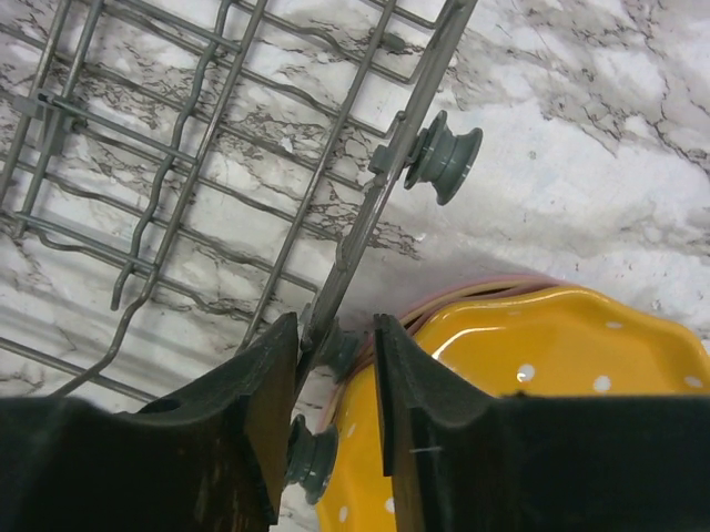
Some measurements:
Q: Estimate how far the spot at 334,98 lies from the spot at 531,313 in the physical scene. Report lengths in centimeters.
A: 14.2
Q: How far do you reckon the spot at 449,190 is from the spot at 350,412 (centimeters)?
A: 10.4
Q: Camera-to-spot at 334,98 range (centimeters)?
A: 22.1
